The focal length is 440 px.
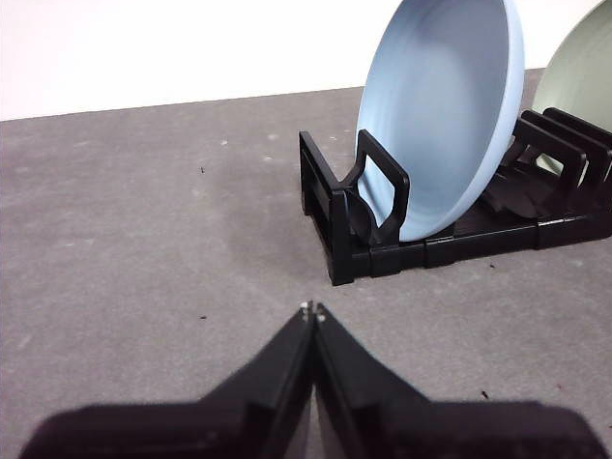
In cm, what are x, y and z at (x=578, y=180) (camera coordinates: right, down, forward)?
(20.6, -3.7, 33.0)

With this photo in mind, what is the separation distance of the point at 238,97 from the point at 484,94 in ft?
1.740

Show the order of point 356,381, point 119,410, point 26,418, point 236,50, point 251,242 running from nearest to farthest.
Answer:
1. point 119,410
2. point 356,381
3. point 26,418
4. point 251,242
5. point 236,50

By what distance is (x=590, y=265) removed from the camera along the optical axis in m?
0.324

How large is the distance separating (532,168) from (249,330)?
29.4 cm

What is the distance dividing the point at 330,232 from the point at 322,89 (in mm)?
514

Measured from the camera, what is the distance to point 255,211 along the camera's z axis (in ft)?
1.377

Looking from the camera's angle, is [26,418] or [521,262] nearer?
[26,418]

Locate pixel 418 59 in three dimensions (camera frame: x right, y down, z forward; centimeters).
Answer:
(9.4, -14.3, 36.9)

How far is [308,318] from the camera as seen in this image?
4.61 inches

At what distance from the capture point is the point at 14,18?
0.625 m

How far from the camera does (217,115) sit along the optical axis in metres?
0.663

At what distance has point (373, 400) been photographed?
0.078m

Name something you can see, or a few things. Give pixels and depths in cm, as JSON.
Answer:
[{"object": "blue plate", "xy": [444, 103], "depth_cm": 33.2}]

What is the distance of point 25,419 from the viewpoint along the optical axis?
0.241 metres

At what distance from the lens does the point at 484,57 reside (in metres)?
0.289

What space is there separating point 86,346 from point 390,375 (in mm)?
254

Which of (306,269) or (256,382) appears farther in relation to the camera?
(306,269)
